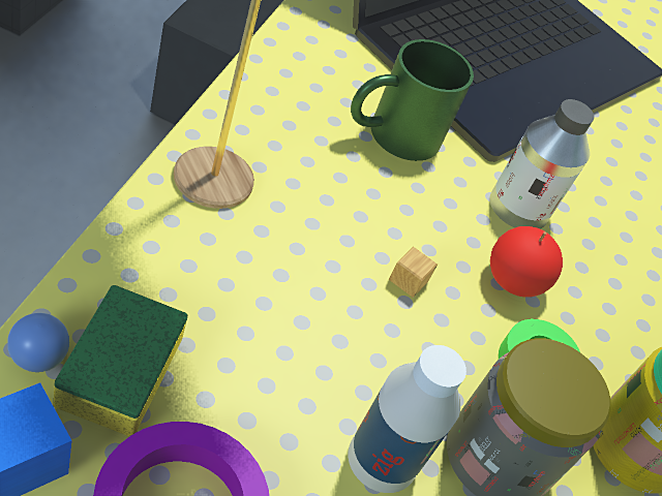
front-most of the jar seen at [529, 421], the bottle seen at [543, 166]: jar
front-most of the ball seen at [38, 342], the spot at [61, 60]: ball seen at [38, 342]
front-most of the spot at [525, 3], the spot at [0, 493]: spot at [0, 493]
front-most of the spot at [442, 419], the spot at [476, 370]: spot at [442, 419]
front-most of the spot at [537, 254], the spot at [27, 372]: spot at [27, 372]
the jar seen at [529, 421]–the spot at [61, 60] distance (centimeters): 175.5
the bottle seen at [543, 166] to the ball seen at [38, 342] dist (centimeters): 43.6
the spot at [0, 493] / the spot at [442, 419] distance (centimeters): 27.2
